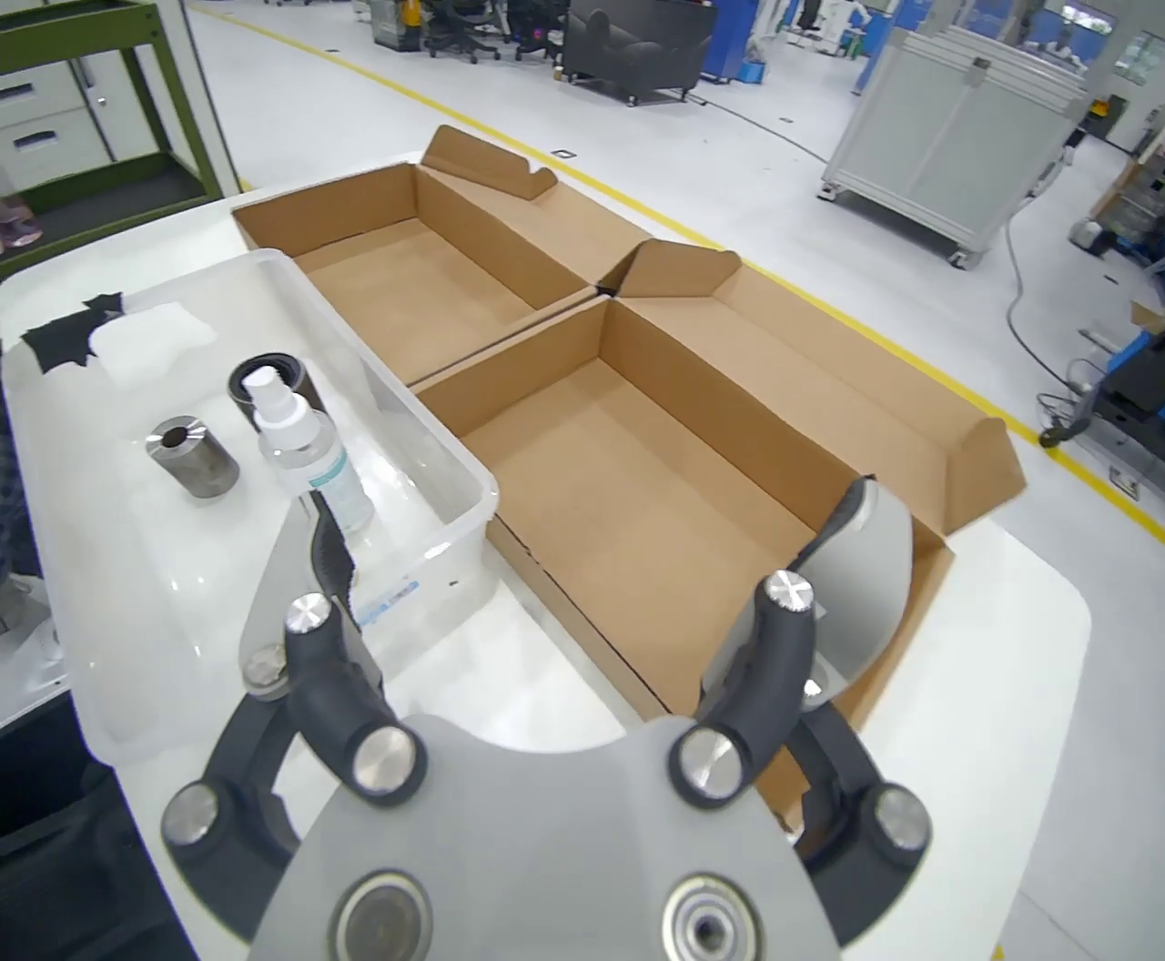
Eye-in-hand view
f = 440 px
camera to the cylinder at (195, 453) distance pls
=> Roughly 28.9 cm from the viewpoint.
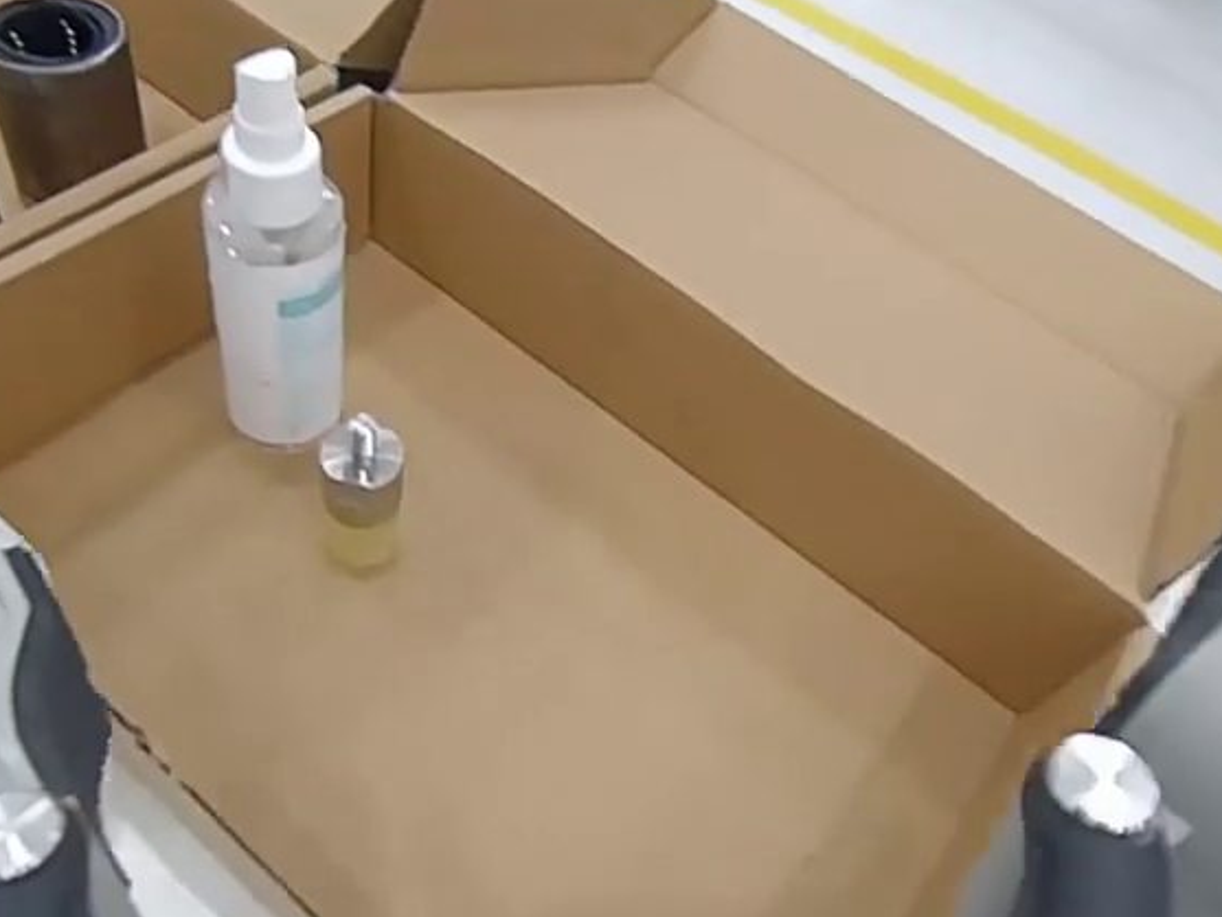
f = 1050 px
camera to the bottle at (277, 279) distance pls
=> Roughly 30.6 cm from the viewpoint.
